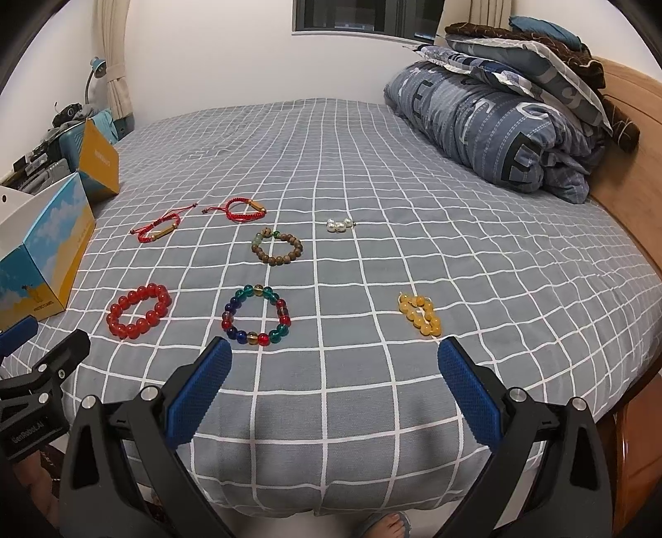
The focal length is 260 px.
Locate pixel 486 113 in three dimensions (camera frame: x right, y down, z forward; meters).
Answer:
(0.349, -0.365, 0.441)

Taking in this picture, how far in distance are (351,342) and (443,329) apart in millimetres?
86

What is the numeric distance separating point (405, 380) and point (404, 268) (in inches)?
5.23

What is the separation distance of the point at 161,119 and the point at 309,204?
133.1 cm

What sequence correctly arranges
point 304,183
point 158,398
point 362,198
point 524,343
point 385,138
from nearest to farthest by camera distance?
point 158,398 → point 524,343 → point 362,198 → point 304,183 → point 385,138

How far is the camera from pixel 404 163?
561mm

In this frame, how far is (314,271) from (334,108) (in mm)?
989

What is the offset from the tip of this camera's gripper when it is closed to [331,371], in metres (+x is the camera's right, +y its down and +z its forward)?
(-0.006, 0.038, 0.048)

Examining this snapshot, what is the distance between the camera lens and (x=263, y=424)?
5.66 inches

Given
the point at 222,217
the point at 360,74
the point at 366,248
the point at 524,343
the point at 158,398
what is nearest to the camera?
the point at 158,398

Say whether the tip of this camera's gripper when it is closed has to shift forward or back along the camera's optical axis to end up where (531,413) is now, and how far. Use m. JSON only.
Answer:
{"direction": "back", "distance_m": 0.078}

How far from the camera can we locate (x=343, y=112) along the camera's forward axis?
92.9cm

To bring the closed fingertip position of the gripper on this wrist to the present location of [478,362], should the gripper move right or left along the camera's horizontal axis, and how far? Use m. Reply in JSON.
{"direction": "right", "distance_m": 0.119}

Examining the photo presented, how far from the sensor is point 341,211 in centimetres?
35.5

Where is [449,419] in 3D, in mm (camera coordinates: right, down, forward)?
(79, 107, 147)

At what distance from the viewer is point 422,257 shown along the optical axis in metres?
0.287

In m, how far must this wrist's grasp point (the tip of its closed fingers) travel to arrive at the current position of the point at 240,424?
0.098

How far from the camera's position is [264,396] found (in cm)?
15.9

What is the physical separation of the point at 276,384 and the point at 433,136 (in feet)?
2.762

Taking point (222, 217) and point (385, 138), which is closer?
point (222, 217)

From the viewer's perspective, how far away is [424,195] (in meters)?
0.404

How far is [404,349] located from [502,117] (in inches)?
21.52

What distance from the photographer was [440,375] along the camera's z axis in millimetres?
173

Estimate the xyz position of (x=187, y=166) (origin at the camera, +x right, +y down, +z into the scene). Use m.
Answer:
(-0.394, -0.267, 0.544)

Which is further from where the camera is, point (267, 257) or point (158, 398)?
point (267, 257)

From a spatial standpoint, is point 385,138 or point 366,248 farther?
point 385,138

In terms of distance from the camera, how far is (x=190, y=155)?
631mm
